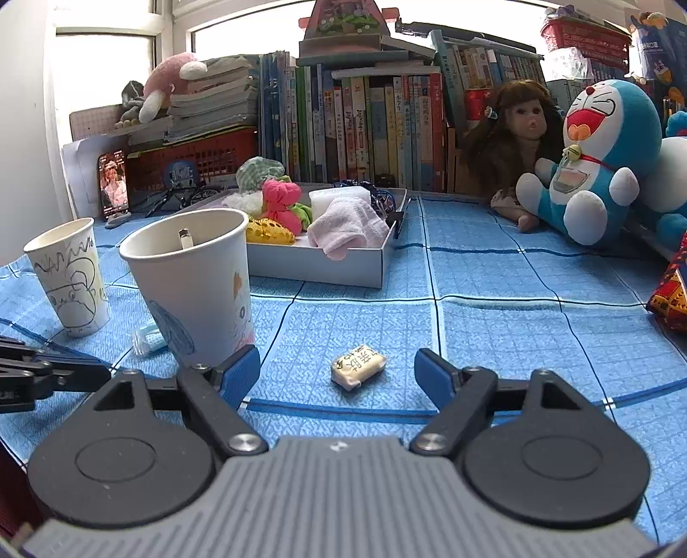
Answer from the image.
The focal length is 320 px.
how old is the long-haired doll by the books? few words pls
can't tell from a photo

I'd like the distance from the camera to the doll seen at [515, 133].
16.0 inches

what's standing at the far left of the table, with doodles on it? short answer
a paper cup

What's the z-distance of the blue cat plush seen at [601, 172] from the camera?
10.4 inches

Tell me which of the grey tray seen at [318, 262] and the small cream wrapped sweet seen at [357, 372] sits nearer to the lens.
The small cream wrapped sweet

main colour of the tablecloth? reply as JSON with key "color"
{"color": "blue"}

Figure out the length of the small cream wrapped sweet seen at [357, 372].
1.2 inches

